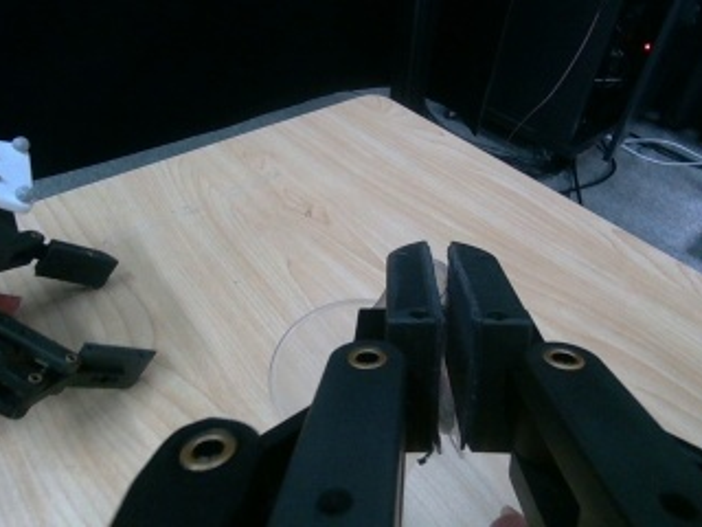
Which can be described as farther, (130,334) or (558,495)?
(130,334)

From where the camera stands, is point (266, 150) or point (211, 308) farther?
point (266, 150)

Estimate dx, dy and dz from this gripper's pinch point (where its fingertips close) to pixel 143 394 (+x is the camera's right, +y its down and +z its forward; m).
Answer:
(-0.132, 0.066, 0.163)

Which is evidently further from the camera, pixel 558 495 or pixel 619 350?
pixel 619 350

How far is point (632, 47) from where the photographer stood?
142.1 cm

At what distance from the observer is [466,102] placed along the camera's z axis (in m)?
1.56

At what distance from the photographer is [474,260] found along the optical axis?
0.335 feet

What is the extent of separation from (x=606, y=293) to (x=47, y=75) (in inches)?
39.82

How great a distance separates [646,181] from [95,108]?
1647 millimetres

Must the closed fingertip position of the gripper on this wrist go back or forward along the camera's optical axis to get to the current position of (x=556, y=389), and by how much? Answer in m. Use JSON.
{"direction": "back", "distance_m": 0.049}

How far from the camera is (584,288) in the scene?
0.34 m

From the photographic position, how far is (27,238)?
0.29m

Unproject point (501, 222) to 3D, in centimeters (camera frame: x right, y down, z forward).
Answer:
(12.7, -3.4, 39.4)

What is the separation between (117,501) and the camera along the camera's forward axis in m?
0.23

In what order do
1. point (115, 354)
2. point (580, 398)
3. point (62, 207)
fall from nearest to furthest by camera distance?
point (580, 398) → point (115, 354) → point (62, 207)

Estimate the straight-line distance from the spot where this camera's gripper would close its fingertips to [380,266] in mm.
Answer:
241

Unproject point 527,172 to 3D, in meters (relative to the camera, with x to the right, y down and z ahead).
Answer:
(0.596, -0.307, 1.559)

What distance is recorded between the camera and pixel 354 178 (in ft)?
1.42

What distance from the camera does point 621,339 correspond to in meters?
0.31

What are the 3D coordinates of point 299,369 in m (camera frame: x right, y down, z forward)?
(-0.020, 0.043, 0.196)

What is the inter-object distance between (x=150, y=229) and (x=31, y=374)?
0.585 feet

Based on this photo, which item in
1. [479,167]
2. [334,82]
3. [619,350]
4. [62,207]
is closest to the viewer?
[619,350]

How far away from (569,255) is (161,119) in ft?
3.28

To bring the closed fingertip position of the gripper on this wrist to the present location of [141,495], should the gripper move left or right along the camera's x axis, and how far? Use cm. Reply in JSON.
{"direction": "left", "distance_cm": 4.0}

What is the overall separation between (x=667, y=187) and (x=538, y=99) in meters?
0.59

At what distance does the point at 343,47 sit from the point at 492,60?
0.46 m

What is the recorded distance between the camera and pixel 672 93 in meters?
1.75
